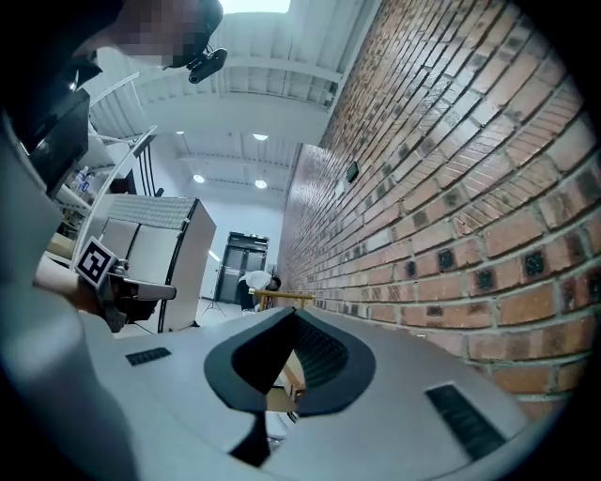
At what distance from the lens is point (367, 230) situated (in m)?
0.52

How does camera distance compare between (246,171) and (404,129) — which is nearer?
(404,129)

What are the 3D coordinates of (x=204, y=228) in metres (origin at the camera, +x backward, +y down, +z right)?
(-1.926, -0.153, -1.405)

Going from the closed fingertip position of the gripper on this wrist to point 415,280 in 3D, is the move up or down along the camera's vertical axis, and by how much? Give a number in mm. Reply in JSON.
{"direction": "down", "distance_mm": 52}

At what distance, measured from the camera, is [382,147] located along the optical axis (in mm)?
459

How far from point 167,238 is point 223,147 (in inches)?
185.73

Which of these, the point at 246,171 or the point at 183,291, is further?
the point at 246,171

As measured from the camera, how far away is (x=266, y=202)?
629.0 cm

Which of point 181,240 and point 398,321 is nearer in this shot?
point 398,321

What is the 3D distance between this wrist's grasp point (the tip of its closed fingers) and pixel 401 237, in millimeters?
405

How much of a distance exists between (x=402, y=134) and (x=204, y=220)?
2.33m

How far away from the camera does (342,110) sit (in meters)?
0.90

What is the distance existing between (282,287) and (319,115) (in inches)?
112.97

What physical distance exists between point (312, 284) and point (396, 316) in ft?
2.58

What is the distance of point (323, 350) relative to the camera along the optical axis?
71 millimetres

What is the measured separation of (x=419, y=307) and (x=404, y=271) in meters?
0.11

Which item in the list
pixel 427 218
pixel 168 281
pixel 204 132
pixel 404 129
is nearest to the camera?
pixel 427 218

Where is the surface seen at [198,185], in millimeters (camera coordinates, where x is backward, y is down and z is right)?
(-5563, -2464, -4541)

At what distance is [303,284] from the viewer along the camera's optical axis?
130.0cm

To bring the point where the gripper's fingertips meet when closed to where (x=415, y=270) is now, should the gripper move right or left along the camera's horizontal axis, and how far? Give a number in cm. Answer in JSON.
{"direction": "right", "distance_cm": 30.8}

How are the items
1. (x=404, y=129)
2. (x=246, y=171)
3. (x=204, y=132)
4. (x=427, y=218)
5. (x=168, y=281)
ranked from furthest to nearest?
(x=246, y=171), (x=204, y=132), (x=168, y=281), (x=404, y=129), (x=427, y=218)

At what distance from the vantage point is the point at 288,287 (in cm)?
208.7

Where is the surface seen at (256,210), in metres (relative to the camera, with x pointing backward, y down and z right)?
(-6.044, -1.230, -1.768)

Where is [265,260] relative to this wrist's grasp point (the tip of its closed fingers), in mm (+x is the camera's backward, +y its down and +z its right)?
(-5402, 813, -1253)

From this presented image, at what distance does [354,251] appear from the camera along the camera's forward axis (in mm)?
593

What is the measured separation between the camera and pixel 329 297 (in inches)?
29.36

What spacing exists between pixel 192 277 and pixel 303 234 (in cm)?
168.7
